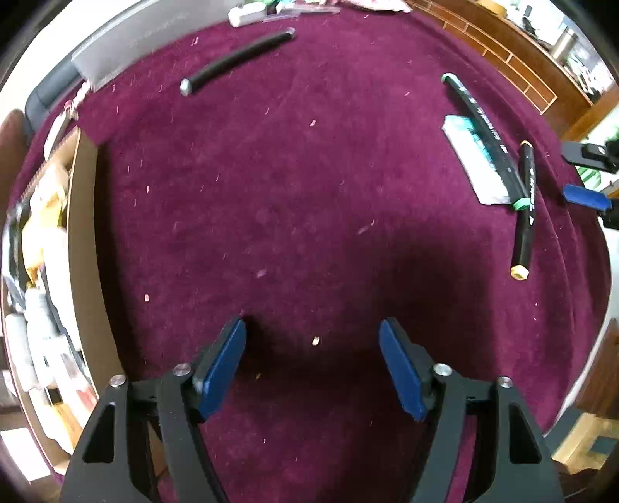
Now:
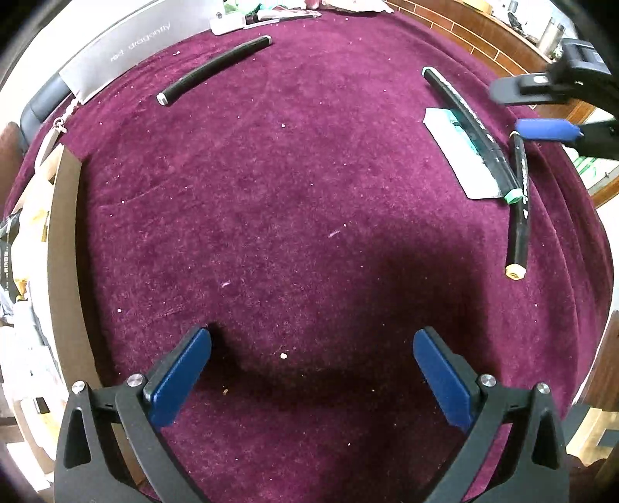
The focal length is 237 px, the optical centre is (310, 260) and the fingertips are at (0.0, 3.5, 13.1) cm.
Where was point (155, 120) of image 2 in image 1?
[180, 109]
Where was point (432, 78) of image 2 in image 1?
[451, 85]
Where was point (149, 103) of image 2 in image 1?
[171, 91]
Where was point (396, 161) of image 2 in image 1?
[418, 166]
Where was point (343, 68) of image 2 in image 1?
[367, 70]
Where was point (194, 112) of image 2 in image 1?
[220, 103]
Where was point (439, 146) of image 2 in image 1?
[456, 153]
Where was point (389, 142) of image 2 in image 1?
[411, 147]
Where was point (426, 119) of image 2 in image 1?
[445, 126]
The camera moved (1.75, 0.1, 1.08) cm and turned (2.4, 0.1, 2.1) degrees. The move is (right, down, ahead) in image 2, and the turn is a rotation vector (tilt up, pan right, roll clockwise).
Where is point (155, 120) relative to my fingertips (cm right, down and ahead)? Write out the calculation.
In image 1: (180, 109)
Lens distortion: too large to triangulate
Estimated depth: about 15.4 cm
Right of the camera: about -14.2 cm
Down from the camera: about -12.8 cm
From the fingertips = (right, down, depth) - fingertips = (-14.2, -12.8, 15.4) - (0.0, 3.5, 13.1) = (-14.2, -16.3, 2.3) cm
Would the fingertips close on that exact spot? no
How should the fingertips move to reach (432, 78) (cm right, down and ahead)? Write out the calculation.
In image 1: (451, 85)
Lens distortion: too large to triangulate
Estimated depth: about 13.8 cm
Right of the camera: about 10.5 cm
Down from the camera: about -15.7 cm
From the fingertips = (right, down, depth) - fingertips = (10.5, -15.7, 13.8) - (0.0, 3.5, 13.1) = (10.5, -19.2, 0.7) cm
Would the fingertips close on that exact spot? no
